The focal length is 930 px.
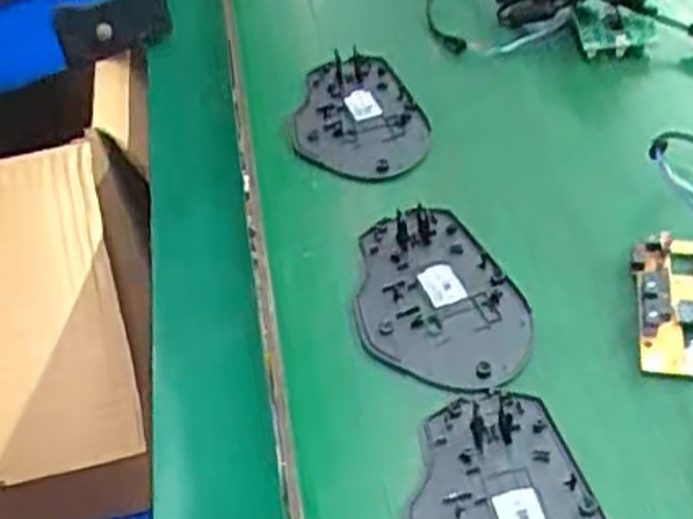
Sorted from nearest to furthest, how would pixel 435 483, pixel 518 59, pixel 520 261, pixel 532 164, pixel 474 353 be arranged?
pixel 435 483, pixel 474 353, pixel 520 261, pixel 532 164, pixel 518 59

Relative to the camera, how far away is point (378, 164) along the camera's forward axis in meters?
0.513

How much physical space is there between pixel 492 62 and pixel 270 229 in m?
0.195

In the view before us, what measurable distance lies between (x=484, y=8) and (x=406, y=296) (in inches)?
10.91

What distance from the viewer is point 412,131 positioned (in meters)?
0.532

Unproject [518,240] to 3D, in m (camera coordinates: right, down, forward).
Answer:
(0.086, -0.009, 0.465)

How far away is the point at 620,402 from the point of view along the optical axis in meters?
0.386

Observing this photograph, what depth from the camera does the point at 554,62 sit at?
0.577 metres

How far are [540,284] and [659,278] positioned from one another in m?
0.054

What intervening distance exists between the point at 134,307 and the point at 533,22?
35.5 cm

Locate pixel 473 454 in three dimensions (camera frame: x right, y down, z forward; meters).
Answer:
(0.051, 0.078, 0.370)

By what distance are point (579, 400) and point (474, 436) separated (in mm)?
48

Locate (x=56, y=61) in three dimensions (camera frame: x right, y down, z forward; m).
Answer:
(-0.191, -0.131, 0.606)

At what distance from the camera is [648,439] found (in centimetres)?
37.3

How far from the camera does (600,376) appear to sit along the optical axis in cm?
39.5

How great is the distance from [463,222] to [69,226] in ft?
0.729

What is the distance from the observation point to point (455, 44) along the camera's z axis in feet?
1.937

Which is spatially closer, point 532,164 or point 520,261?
point 520,261

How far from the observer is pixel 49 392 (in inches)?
20.14

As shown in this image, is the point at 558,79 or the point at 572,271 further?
the point at 558,79

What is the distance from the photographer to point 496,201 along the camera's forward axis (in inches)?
19.38

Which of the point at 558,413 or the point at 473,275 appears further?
the point at 473,275

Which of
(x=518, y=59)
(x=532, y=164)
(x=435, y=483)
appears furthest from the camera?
(x=518, y=59)
